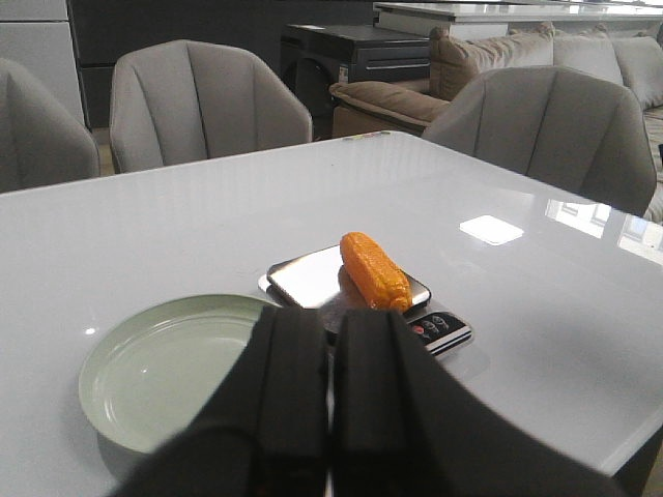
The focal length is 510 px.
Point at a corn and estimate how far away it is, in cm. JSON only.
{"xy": [383, 285], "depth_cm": 48.0}
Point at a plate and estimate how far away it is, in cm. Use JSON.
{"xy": [157, 367], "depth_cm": 45.7}
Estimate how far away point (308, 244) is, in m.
0.692
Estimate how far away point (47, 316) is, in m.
0.526
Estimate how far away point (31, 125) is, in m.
0.987
